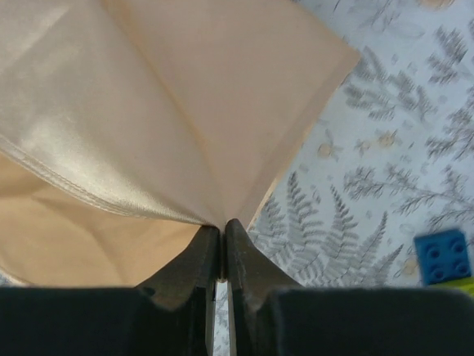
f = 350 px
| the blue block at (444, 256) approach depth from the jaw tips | 3.6 cm |
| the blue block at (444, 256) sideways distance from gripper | 15.5 cm to the right |
